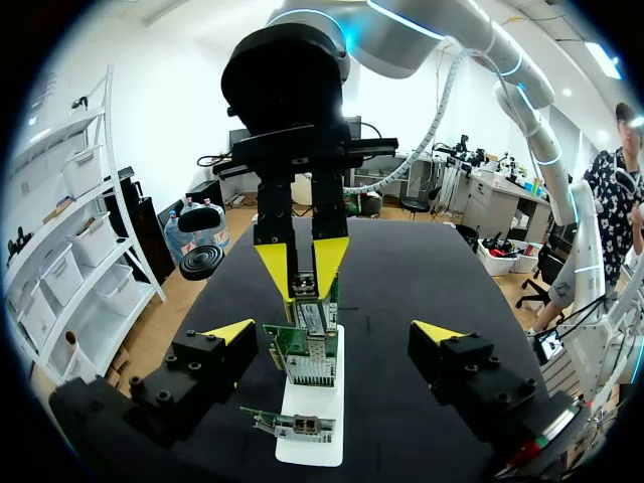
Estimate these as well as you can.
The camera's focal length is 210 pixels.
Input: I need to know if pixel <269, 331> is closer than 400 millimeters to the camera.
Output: Yes.
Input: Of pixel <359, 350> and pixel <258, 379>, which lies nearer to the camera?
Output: Pixel <258, 379>.
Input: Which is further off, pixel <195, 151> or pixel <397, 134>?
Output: Pixel <397, 134>.
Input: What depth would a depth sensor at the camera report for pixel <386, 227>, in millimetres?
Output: 627 millimeters.
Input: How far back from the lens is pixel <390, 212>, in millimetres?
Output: 2608 millimeters.
